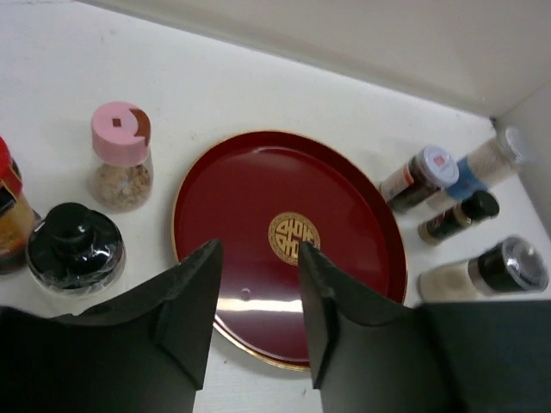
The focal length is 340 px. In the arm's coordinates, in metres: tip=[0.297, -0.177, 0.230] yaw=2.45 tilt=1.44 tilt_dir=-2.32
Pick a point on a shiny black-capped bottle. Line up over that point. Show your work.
Shiny black-capped bottle: at (75, 249)
Spot straight below the gripper: (177, 337)
Error right in the image ≈ -0.086 m
Error up in the image ≈ 0.024 m
Image right, in the arm's axes = (cos(yaw), sin(yaw)) = (cos(2.45), sin(2.45)) = (-0.770, 0.638)
Image up, in the arm's axes = (-sin(yaw), cos(yaw)) = (-0.638, -0.770)
Move = error right * image right + error up * image up = -0.086 * (-0.770, 0.638) + 0.024 * (-0.638, -0.770) = (0.051, -0.073) m
Goal = tip + move = (0.297, -0.177) + (0.051, -0.073) = (0.348, -0.250) m
Length of the move = sqrt(0.051^2 + (-0.073)^2) = 0.089 m
Already lined up (within 0.02 m)? 0.089 >= 0.02, so no
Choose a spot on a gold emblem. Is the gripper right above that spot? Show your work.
Gold emblem: at (289, 228)
Spot straight below the gripper: (177, 337)
Error right in the image ≈ 0.118 m
Error up in the image ≈ 0.138 m
Image right, in the arm's axes = (cos(yaw), sin(yaw)) = (cos(2.45), sin(2.45)) = (-0.770, 0.638)
Image up, in the arm's axes = (-sin(yaw), cos(yaw)) = (-0.638, -0.770)
Move = error right * image right + error up * image up = 0.118 * (-0.770, 0.638) + 0.138 * (-0.638, -0.770) = (-0.179, -0.031) m
Goal = tip + move = (0.297, -0.177) + (-0.179, -0.031) = (0.118, -0.208) m
Length of the move = sqrt((-0.179)^2 + (-0.031)^2) = 0.182 m
Lined up (within 0.02 m)? 0.182 >= 0.02, so no
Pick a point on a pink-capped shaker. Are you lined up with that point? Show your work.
Pink-capped shaker: at (121, 181)
Spot straight below the gripper: (177, 337)
Error right in the image ≈ -0.078 m
Error up in the image ≈ 0.126 m
Image right, in the arm's axes = (cos(yaw), sin(yaw)) = (cos(2.45), sin(2.45)) = (-0.770, 0.638)
Image up, in the arm's axes = (-sin(yaw), cos(yaw)) = (-0.638, -0.770)
Move = error right * image right + error up * image up = -0.078 * (-0.770, 0.638) + 0.126 * (-0.638, -0.770) = (-0.020, -0.147) m
Goal = tip + move = (0.297, -0.177) + (-0.020, -0.147) = (0.277, -0.324) m
Length of the move = sqrt((-0.020)^2 + (-0.147)^2) = 0.148 m
Lined up (within 0.02 m)? 0.148 >= 0.02, so no
